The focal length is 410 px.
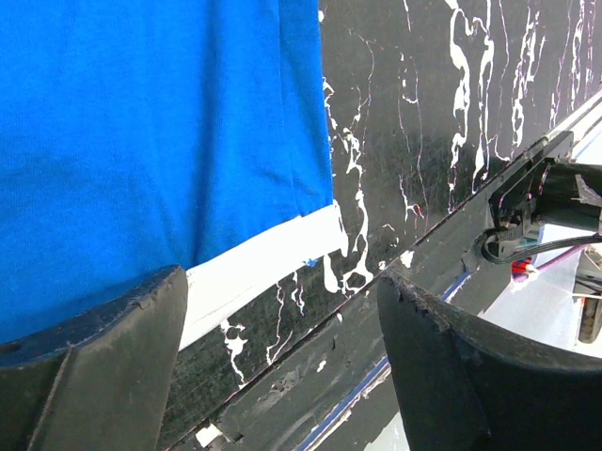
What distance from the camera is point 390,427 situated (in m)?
0.30

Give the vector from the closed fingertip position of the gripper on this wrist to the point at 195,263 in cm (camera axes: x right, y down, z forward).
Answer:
(-3.2, -0.5, 0.5)

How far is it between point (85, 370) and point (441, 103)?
0.25 metres

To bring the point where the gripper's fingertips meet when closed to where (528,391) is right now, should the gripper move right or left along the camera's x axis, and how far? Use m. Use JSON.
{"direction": "right", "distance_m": 0.040}

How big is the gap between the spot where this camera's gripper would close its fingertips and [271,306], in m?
0.05

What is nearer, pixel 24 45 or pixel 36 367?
pixel 36 367

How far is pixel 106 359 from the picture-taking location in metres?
0.08

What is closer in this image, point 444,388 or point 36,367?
point 36,367

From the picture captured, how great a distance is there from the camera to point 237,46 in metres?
0.14

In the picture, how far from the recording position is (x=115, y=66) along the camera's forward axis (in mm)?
117

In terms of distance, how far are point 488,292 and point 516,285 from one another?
0.276 feet

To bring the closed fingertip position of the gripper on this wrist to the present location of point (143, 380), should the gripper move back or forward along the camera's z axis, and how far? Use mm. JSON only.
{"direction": "back", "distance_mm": 44}

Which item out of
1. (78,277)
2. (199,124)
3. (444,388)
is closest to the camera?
(444,388)

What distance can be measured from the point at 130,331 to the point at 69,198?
1.82 inches

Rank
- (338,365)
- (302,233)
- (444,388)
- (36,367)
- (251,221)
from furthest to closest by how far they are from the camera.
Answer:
(338,365)
(302,233)
(251,221)
(444,388)
(36,367)

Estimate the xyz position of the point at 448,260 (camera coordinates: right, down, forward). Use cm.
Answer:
(11.5, 2.8, 32.1)

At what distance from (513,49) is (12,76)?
1.132ft

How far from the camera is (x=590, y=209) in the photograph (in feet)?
1.22

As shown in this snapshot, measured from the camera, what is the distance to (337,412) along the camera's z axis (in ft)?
0.82

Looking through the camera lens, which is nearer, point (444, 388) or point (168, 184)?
point (444, 388)

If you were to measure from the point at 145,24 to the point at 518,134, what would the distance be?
1.136ft

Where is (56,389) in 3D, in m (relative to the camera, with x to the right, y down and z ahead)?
(-0.041, 0.027, 0.065)

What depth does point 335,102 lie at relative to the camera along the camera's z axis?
195 millimetres

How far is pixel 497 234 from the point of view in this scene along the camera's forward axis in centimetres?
36.2

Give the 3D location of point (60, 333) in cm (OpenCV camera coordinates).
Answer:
(-5.2, 2.3, 8.4)

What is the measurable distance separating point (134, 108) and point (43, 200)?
38 millimetres

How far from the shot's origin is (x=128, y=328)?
0.10 meters
